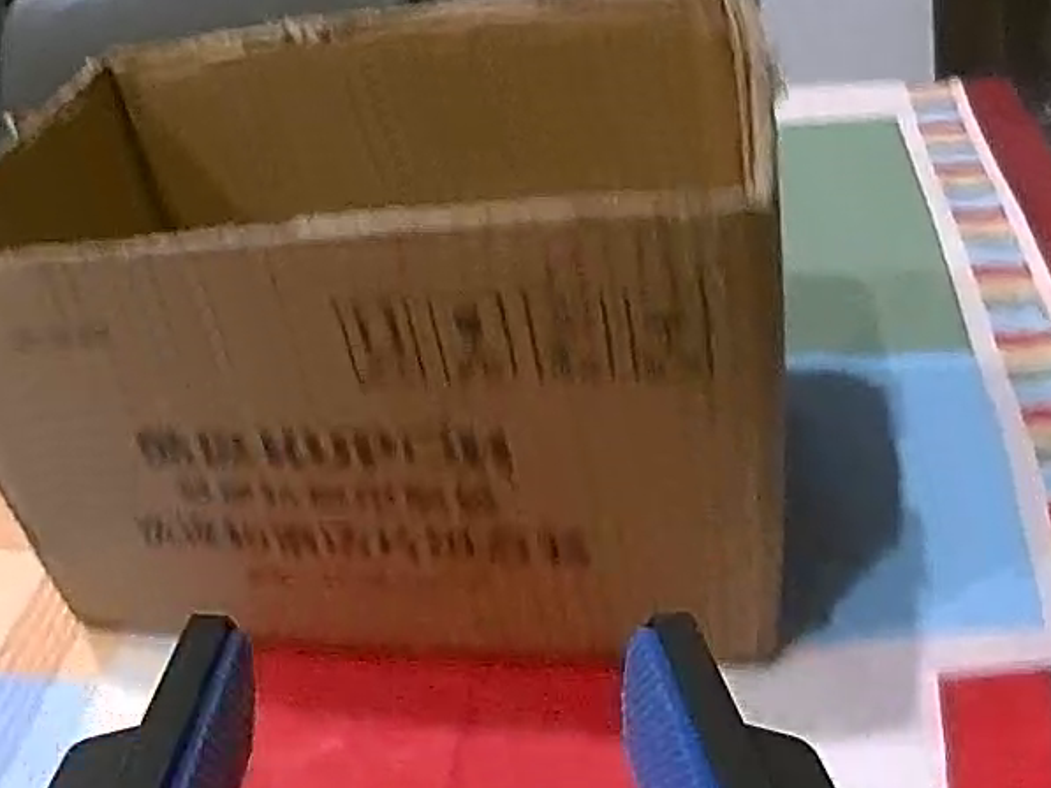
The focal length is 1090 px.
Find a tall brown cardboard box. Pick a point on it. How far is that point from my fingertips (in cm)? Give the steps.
Where the fingertips would meet: at (448, 648), depth ≈ 12.9 cm
Tall brown cardboard box: at (379, 324), depth ≈ 24.1 cm
Forward = object depth - fingertip depth = 24.1 - 12.9 = 11.2 cm
Right of the fingertips ≈ -1.4 cm
Down from the fingertips ≈ -4.2 cm
Distance = √(forward² + right² + down²) = √(11.2² + (-1.4)² + (-4.2)²) = 12.0 cm
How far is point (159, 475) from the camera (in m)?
0.295
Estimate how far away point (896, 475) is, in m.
0.341
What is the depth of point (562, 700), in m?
0.300
